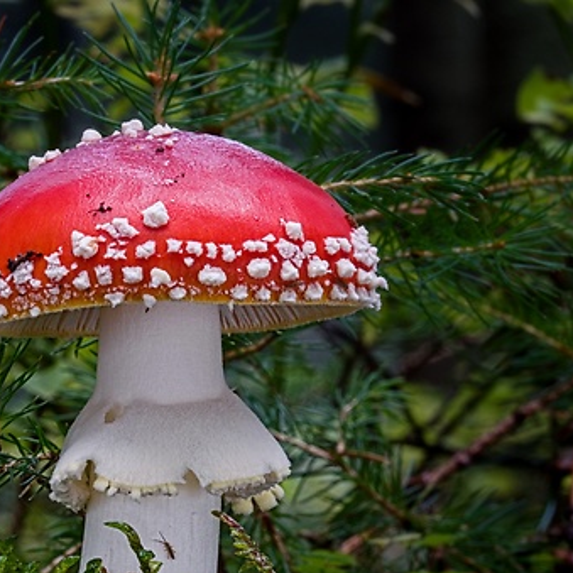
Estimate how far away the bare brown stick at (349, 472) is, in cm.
71.8
